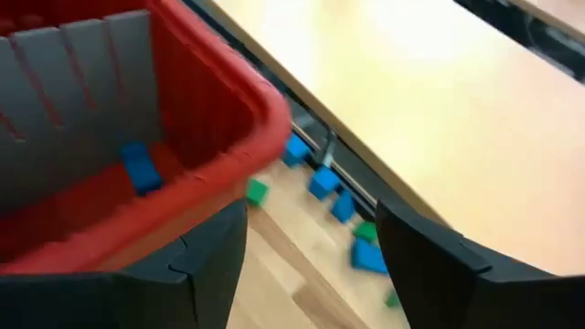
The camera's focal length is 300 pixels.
<question>Coming at the blue block @ column 366, row 252 from the side opposite the gripper: is that from the right or left in the image?</question>
<answer>right</answer>
<question>After releasing the blue block @ column 366, row 252, which way in the camera image should the wrist move to get to the green block @ column 257, row 187, left or right?</question>
<answer>left</answer>
<question>If the green block @ column 257, row 187 switched sides relative to the gripper, would it end up on the camera's left?</question>
<answer>no</answer>
